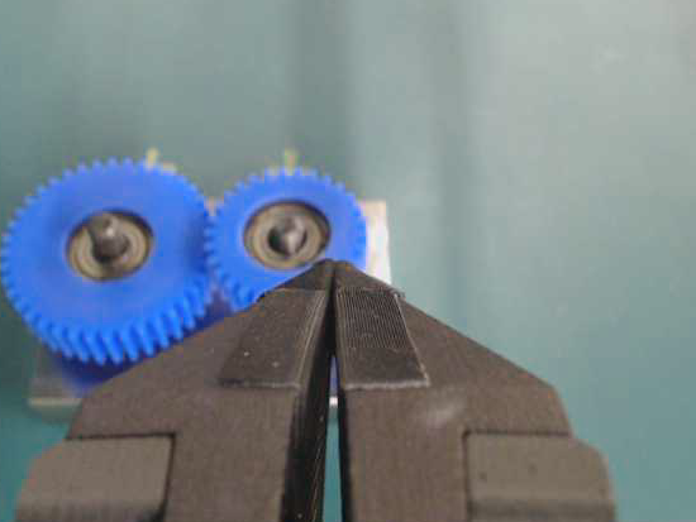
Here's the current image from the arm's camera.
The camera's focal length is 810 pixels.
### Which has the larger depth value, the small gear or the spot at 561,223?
spot at 561,223

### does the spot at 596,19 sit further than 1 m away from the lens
No.

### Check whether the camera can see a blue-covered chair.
No.

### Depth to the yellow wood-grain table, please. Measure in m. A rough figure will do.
Not in frame.

